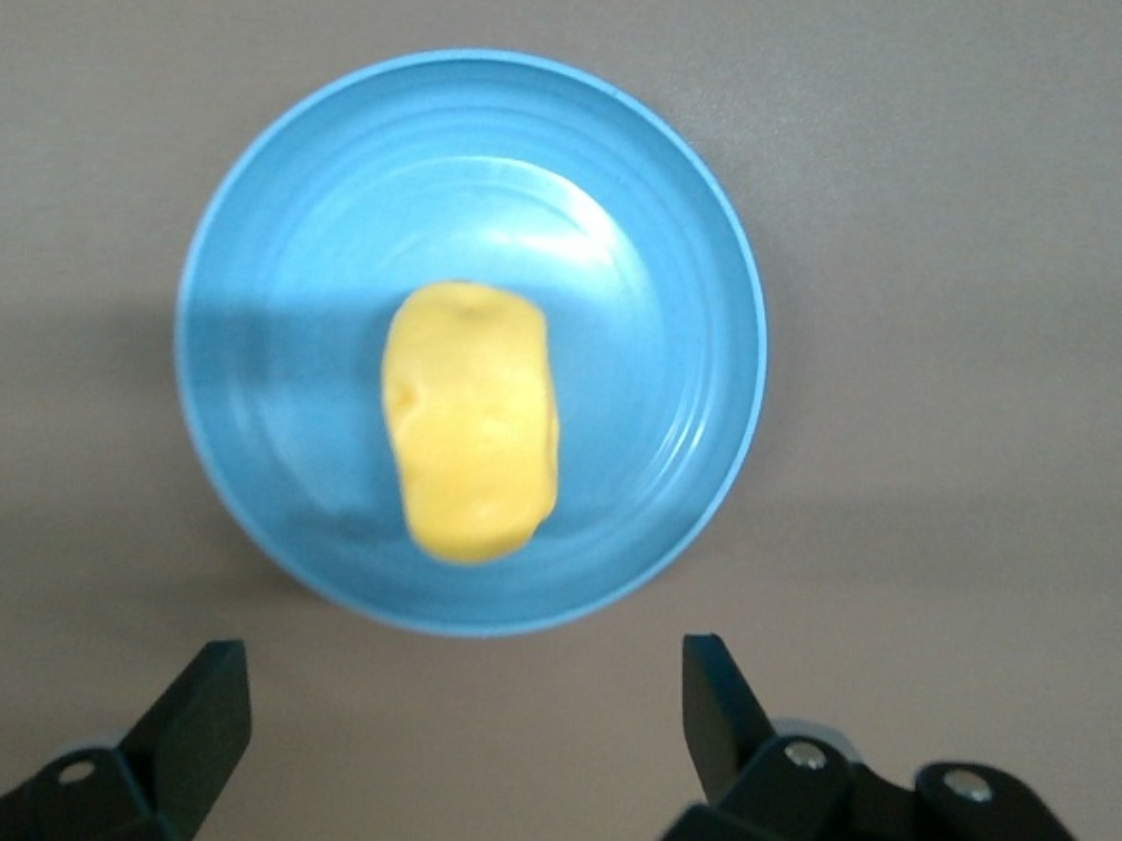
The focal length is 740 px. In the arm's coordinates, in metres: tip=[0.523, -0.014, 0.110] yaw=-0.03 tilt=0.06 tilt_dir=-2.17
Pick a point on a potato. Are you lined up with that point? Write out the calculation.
Potato: at (469, 421)
Where the gripper would land: (484, 540)
Gap right in the picture ≈ -0.004 m
Gap up in the picture ≈ 0.039 m
Picture right, in the arm's axes = (cos(yaw), sin(yaw)) = (cos(-0.03), sin(-0.03)) = (1.000, -0.030)
Picture up, in the arm's axes = (-sin(yaw), cos(yaw)) = (0.030, 1.000)
Move = gap right * picture right + gap up * picture up = -0.004 * (1.000, -0.030) + 0.039 * (0.030, 1.000) = (-0.003, 0.039) m
Goal = tip + move = (0.523, -0.014) + (-0.003, 0.039) = (0.520, 0.025) m
Length of the move = sqrt((-0.003)^2 + 0.039^2) = 0.039 m
Lined up (within 0.02 m)? 0.039 >= 0.02, so no
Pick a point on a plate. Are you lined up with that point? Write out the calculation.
Plate: at (262, 211)
Where the gripper would land: (484, 540)
Gap right in the picture ≈ -0.075 m
Gap up in the picture ≈ 0.103 m
Picture right, in the arm's axes = (cos(yaw), sin(yaw)) = (cos(-0.03), sin(-0.03)) = (1.000, -0.030)
Picture up, in the arm's axes = (-sin(yaw), cos(yaw)) = (0.030, 1.000)
Move = gap right * picture right + gap up * picture up = -0.075 * (1.000, -0.030) + 0.103 * (0.030, 1.000) = (-0.072, 0.105) m
Goal = tip + move = (0.523, -0.014) + (-0.072, 0.105) = (0.451, 0.091) m
Length of the move = sqrt((-0.072)^2 + 0.105^2) = 0.127 m
Lined up (within 0.02 m)? 0.127 >= 0.02, so no
